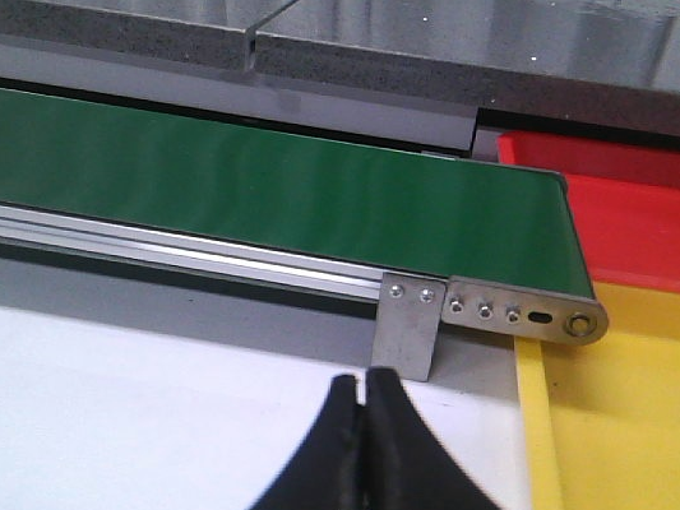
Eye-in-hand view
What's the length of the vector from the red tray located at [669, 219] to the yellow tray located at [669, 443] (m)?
0.272 metres
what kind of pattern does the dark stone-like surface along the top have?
it has a fine speckled pattern.
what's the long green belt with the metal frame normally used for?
carrying items along
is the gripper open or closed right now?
it looks closed, with the dark fingertips together or almost touching.
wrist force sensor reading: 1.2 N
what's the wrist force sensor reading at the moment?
1.2 N
